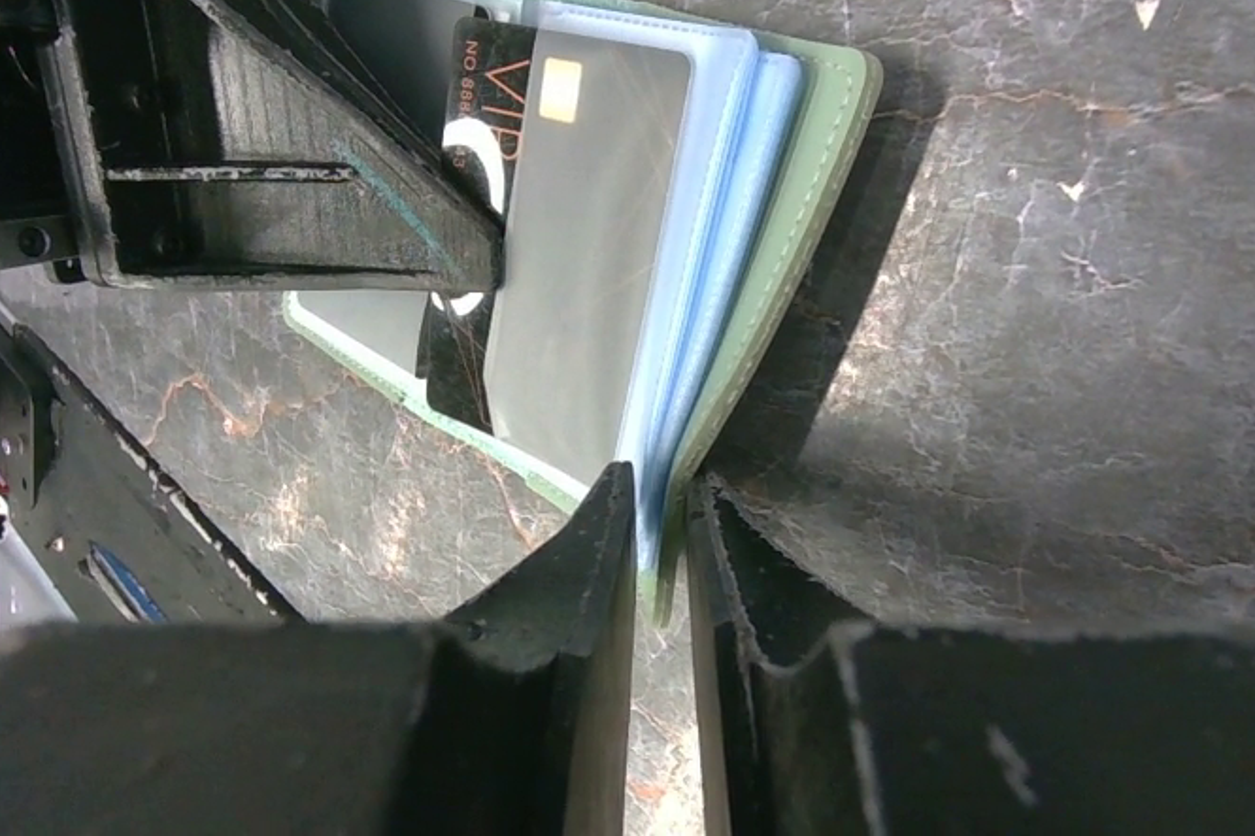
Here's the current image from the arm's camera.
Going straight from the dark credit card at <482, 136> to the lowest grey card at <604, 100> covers 3.3 centimeters.
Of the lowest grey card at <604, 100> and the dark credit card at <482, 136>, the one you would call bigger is the lowest grey card.
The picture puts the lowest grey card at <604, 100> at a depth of 15.1 centimeters.
